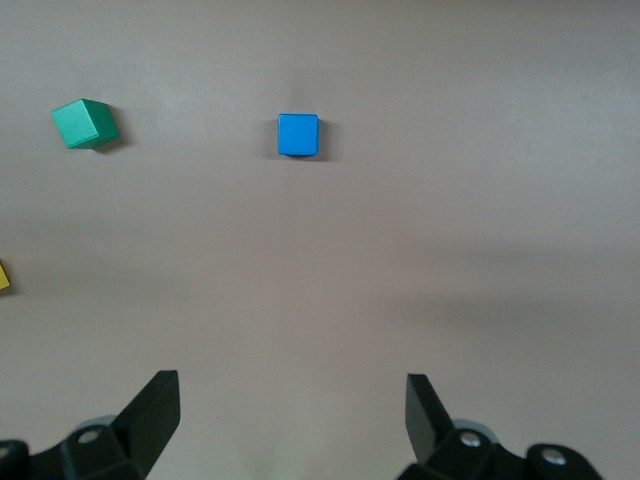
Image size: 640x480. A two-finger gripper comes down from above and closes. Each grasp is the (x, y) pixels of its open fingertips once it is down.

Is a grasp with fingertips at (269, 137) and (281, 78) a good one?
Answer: No

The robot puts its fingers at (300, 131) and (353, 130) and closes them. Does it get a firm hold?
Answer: No

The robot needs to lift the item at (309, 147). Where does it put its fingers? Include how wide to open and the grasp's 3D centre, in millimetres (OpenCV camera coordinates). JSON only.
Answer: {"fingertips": [[274, 136], [326, 137]], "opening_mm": 68, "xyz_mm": [-29, -138, 507]}

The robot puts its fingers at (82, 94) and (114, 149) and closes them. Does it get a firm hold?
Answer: Yes

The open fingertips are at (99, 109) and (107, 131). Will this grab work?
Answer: No

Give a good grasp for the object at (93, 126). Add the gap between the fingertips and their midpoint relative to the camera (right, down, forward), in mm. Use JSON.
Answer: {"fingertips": [[70, 96], [99, 157]], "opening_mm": 86, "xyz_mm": [-322, -155, 521]}

